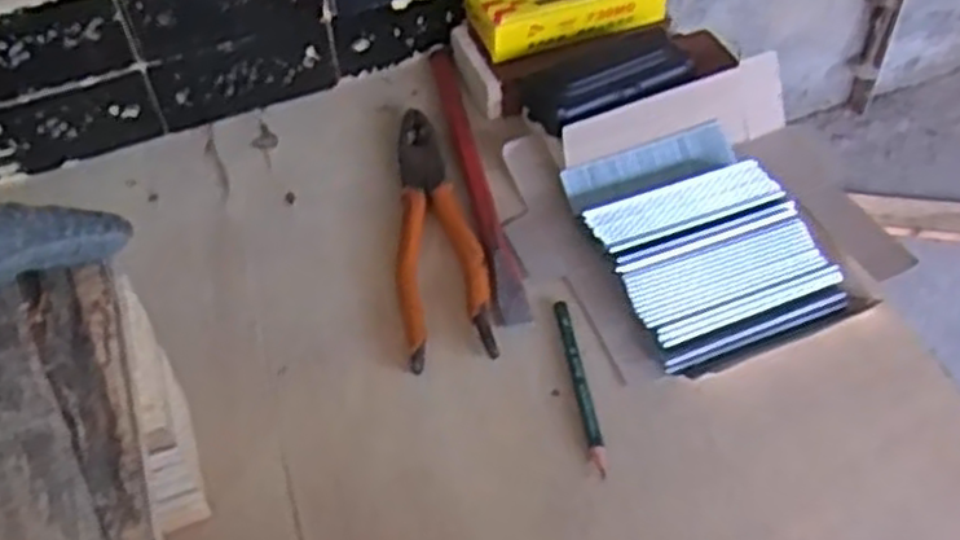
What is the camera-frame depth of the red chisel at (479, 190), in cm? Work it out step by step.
Edge pixels: (446, 49), (516, 325)
Real span across the line of sight ≈ 17.8 cm
Span in the image = √((516 − 446)² + (325 − 49)²) = 285 px
Focal length ≈ 950 px
Distance = focal length × real span ÷ span in the image = 950 × 17.8 ÷ 285 = 59.3 cm
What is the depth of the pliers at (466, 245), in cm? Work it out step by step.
Edge pixels: (410, 108), (420, 373)
Real span across the line of sight ≈ 15.7 cm
Span in the image = √((420 − 410)² + (373 − 108)²) = 265 px
Distance = focal length × real span ÷ span in the image = 950 × 15.7 ÷ 265 = 56.3 cm
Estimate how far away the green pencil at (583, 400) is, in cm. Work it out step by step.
Edge pixels: (558, 300), (604, 479)
Real span across the line of sight ≈ 9.6 cm
Span in the image = √((604 − 558)² + (479 − 300)²) = 185 px
Distance = focal length × real span ÷ span in the image = 950 × 9.6 ÷ 185 = 49.3 cm
